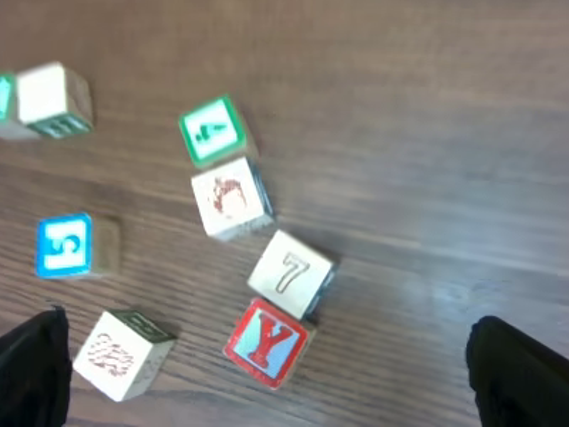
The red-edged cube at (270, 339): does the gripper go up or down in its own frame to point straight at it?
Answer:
down
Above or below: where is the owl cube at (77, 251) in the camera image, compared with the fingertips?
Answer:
above
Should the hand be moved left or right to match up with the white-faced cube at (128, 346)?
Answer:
left
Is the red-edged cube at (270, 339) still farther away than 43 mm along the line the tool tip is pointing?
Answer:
yes
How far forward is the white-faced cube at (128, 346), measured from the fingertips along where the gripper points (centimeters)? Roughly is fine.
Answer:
around 9 cm
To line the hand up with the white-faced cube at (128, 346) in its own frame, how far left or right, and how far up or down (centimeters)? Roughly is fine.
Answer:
left: 7 cm, then down: 10 cm
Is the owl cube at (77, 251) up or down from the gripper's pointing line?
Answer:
down
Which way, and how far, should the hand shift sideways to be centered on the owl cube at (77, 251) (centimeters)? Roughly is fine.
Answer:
left: 10 cm
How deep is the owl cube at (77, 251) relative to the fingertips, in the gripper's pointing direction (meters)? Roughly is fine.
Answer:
around 0.12 m
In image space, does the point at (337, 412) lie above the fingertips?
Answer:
no
